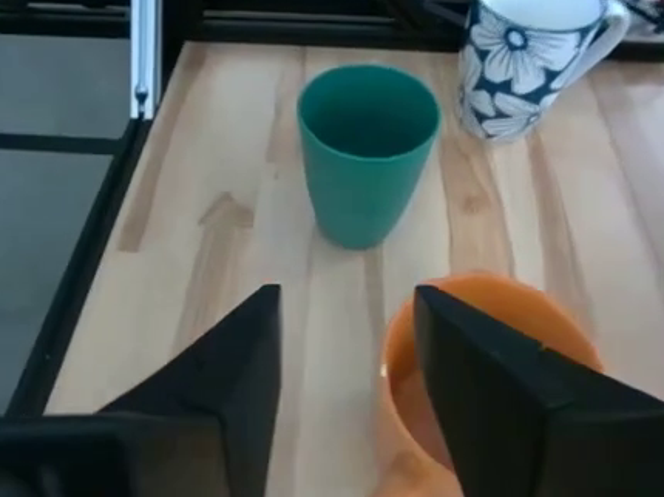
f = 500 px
Q: Along the line the hand is pointing, how far ahead of the fingertips does the dark green cup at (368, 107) lie, in mm?
A: 216 mm
Q: Tell me the horizontal and vertical moves to align the end effector with the orange mug. I need it in mm.
A: 25 mm to the right, 87 mm down
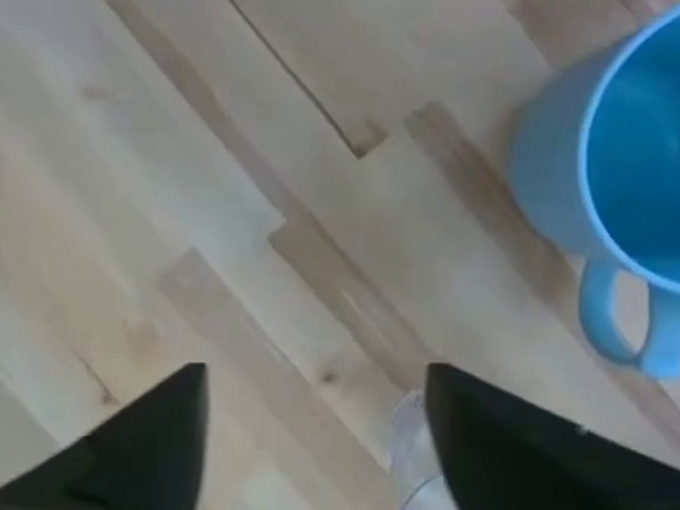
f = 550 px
Q: Along the line the hand is pointing, how far ahead of the fingertips does the light blue mug lie, in mm?
A: 142 mm
Q: Tell me the horizontal and vertical moves to align the end effector with the light blue mug. I need it in mm.
A: 154 mm to the right, 30 mm up
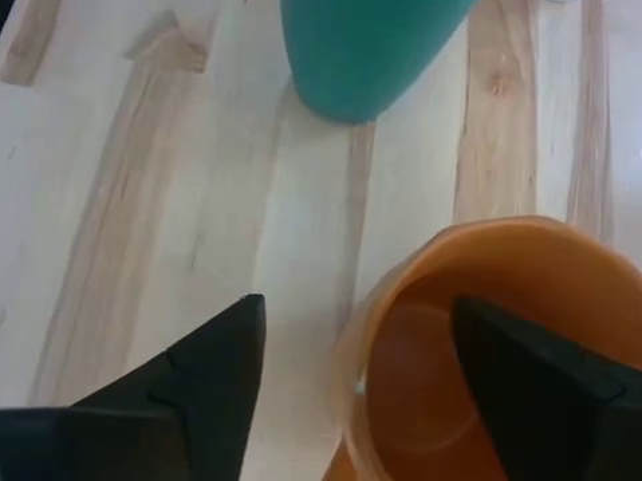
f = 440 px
Q: Along the line the hand is pointing, how far ahead of the fingertips does the orange mug lie, in mm?
A: 22 mm
Q: Tell me the horizontal and vertical moves to align the end effector with the orange mug. I need it in mm.
A: 46 mm to the right, 4 mm up
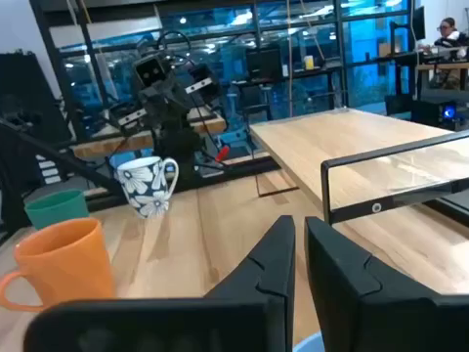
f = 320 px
Q: Along the line the hand is pointing, how far ahead of the fingertips does the orange mug at (61, 254) lie, in mm?
A: 187 mm
Q: Tell me the horizontal and vertical moves to align the end effector with the orange mug at (61, 254). I need it in mm.
A: 239 mm to the left, 142 mm down
